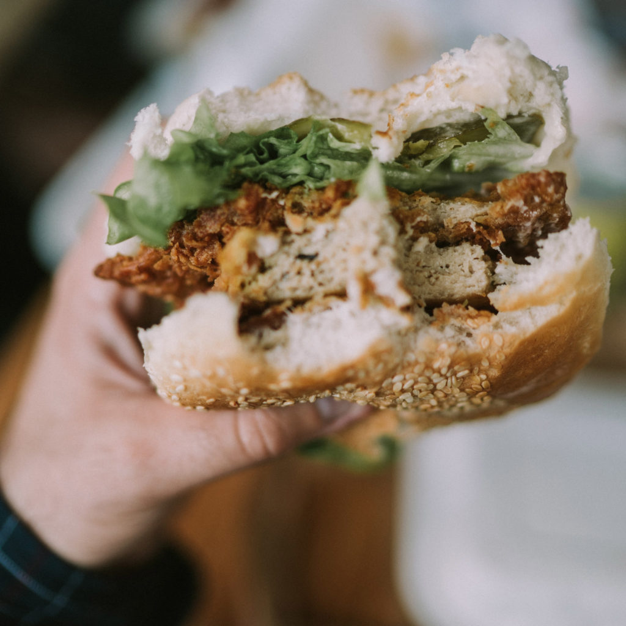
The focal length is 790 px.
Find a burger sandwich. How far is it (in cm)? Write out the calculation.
Location: (366, 246)
Edge pixels: (99, 265), (599, 238)
Span in the image = √((599 - 99)² + (265 - 238)²) = 501 px
Actual span ≈ 10.9 cm
Depth = focal length × actual span / span in the image = 790 × 10.9 / 501 = 17.2 cm
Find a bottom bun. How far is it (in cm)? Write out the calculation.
Location: (395, 343)
Edge pixels: (151, 373), (601, 317)
Span in the image = √((601 - 151)² + (373 - 317)²) = 453 px
Actual span ≈ 9.7 cm
Depth = focal length × actual span / span in the image = 790 × 9.7 / 453 = 16.9 cm
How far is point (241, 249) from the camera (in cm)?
16.4
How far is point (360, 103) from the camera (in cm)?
19.4
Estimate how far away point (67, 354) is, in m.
0.242
